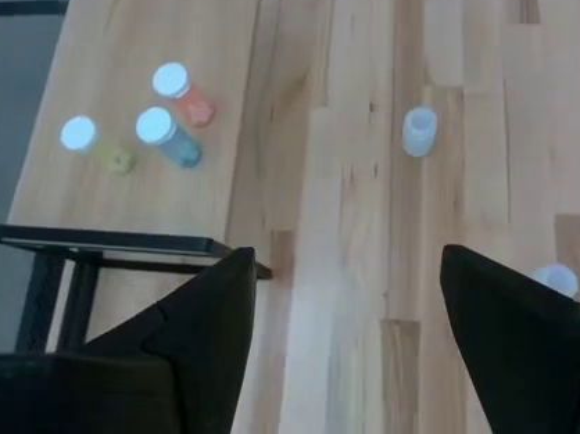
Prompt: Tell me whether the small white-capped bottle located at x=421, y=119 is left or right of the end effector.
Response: right

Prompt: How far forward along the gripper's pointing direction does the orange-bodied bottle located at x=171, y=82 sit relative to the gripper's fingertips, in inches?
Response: approx. 9.3 in

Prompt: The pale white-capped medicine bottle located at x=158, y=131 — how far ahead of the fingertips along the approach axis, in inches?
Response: approx. 8.5 in

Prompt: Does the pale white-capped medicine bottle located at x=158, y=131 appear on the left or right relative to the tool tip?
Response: left

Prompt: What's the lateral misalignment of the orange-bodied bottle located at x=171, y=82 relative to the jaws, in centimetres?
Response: left by 10.9 cm

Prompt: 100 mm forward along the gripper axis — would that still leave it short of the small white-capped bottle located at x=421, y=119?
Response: yes

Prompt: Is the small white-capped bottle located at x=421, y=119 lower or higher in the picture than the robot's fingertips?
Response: higher

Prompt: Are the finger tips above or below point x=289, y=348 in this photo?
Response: above

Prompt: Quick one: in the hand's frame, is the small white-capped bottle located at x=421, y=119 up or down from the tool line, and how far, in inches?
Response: down by 1.3 in

